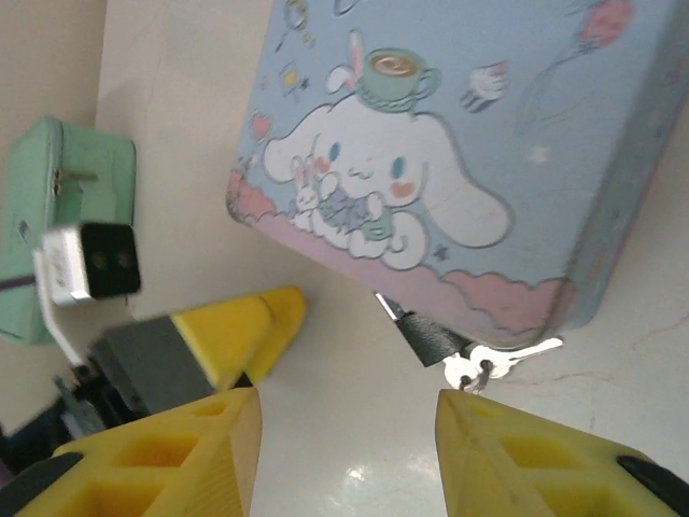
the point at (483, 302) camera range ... 12.9cm
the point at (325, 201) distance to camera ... 17.9cm
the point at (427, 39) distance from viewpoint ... 15.0cm
